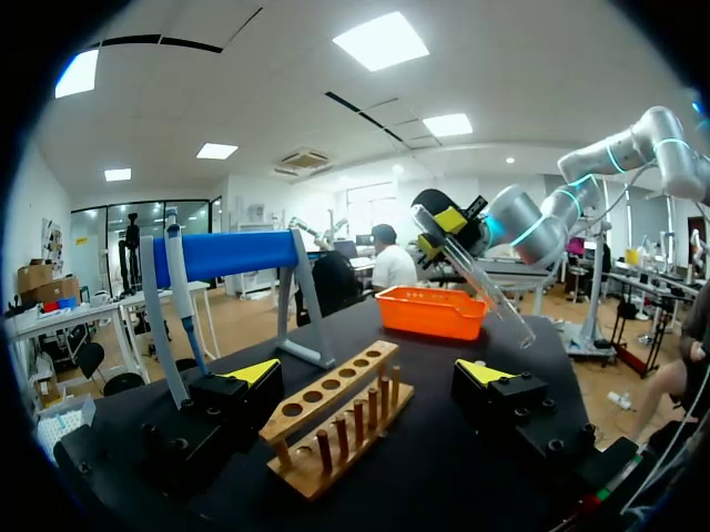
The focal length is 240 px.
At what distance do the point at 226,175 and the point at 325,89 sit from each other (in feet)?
11.128

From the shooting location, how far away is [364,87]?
1.835m

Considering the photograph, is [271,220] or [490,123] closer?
[490,123]

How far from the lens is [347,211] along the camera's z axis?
20.777ft

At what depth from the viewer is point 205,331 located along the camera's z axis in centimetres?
241.9

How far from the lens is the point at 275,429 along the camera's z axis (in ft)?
0.552

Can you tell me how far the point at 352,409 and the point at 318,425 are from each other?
0.053 m

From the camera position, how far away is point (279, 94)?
1.796 metres

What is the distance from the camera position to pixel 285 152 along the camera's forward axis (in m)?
3.442

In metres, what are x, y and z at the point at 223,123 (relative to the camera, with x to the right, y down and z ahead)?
(-1.801, -1.945, 2.080)

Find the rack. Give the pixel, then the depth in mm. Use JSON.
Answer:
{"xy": [338, 416], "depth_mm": 211}

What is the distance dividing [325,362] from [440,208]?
347 mm

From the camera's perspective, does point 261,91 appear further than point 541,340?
Yes

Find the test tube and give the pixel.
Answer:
(476, 278)

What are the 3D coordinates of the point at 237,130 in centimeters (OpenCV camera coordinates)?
(-173.0, -198.9, 236.1)

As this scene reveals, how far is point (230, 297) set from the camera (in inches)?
163.11

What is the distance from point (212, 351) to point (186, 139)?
284.1 cm

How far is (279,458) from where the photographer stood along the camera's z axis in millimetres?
178
